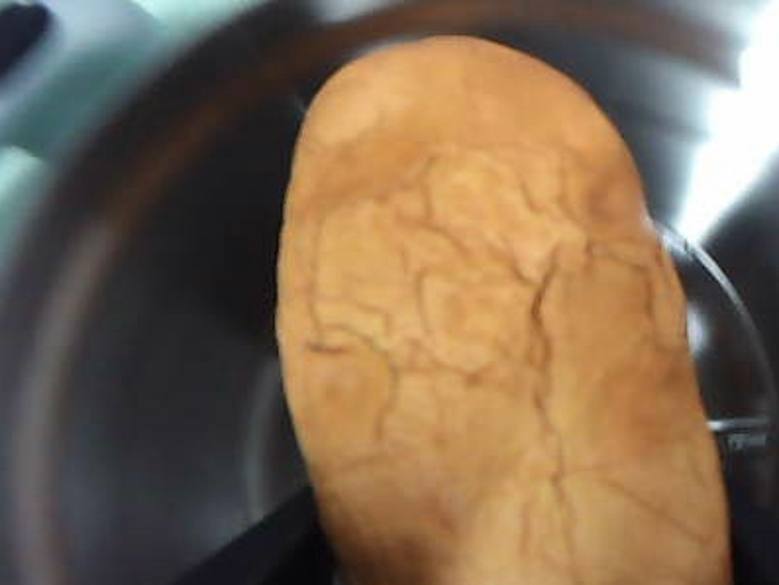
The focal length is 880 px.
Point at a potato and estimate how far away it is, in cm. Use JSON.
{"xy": [499, 397], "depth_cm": 9.6}
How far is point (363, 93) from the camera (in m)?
0.112
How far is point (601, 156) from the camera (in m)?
0.109
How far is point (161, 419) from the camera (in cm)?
15.6
